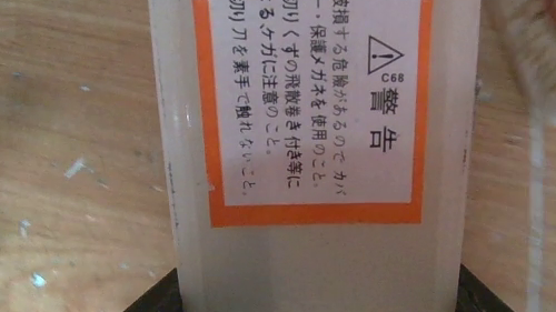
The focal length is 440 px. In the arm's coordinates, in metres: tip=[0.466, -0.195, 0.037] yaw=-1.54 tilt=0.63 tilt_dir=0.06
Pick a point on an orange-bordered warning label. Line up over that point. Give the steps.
Orange-bordered warning label: at (315, 39)
Going straight down, the gripper lands at: (322, 282)
Error right in the picture ≈ 0.001 m
Error up in the picture ≈ 0.041 m
Picture right, in the arm's axes = (cos(yaw), sin(yaw)) = (cos(-1.54), sin(-1.54)) = (0.031, -1.000)
Picture up, in the arm's axes = (-sin(yaw), cos(yaw)) = (1.000, 0.031)
Move = error right · picture right + error up · picture up = 0.001 · (0.031, -1.000) + 0.041 · (1.000, 0.031) = (0.041, 0.000) m
Target = tip + move = (0.466, -0.195) + (0.041, 0.000) = (0.507, -0.195) m
Distance to move = √(0.041² + 0.000²) = 0.041 m
Lined up before the move (within 0.02 m)? 0.041 ≥ 0.02, so no
